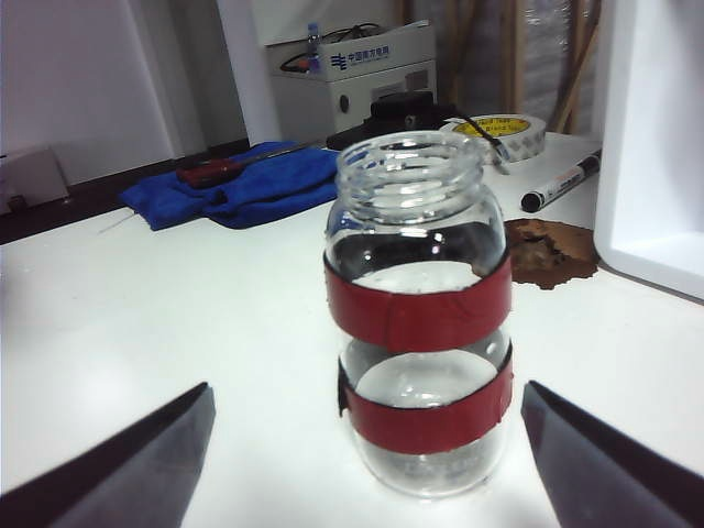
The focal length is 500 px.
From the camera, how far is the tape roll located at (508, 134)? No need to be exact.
0.54 metres
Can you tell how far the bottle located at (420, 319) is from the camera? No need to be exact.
0.14 metres
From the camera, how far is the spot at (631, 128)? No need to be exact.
0.27 metres
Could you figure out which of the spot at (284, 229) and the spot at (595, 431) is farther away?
the spot at (284, 229)
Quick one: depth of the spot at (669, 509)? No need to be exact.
0.06 metres
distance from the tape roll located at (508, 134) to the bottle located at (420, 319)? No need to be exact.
0.44 metres
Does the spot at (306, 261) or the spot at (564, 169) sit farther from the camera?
the spot at (564, 169)
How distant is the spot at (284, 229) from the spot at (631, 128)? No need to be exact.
0.27 metres
